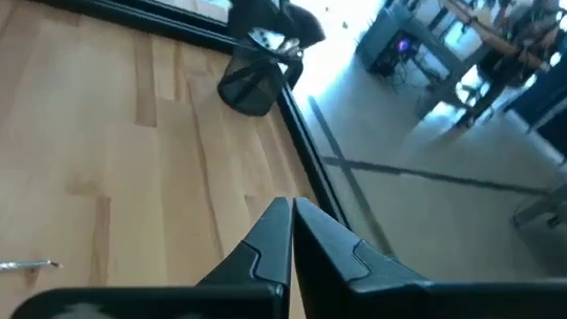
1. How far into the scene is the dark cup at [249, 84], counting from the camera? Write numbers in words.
forty-five centimetres
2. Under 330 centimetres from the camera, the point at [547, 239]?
yes
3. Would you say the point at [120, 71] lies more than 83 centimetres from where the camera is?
no
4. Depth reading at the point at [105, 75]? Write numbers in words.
thirty-nine centimetres
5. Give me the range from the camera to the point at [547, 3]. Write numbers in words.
two hundred ninety-two centimetres
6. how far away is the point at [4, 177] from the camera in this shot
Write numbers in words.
twenty-five centimetres
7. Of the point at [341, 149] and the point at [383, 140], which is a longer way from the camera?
the point at [383, 140]
